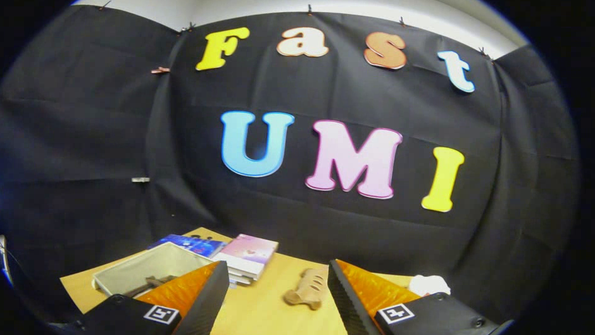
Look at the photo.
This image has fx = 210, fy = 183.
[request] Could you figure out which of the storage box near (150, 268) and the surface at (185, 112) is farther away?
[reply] That would be the surface at (185, 112).
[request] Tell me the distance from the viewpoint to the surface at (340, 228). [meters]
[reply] It's 0.81 m away.
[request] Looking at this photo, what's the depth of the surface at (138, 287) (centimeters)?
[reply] The depth is 32 cm.
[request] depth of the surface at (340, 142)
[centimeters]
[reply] 79 cm or so.
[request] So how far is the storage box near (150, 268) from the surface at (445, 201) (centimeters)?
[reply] Looks like 106 cm.
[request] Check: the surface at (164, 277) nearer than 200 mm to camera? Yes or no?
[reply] No
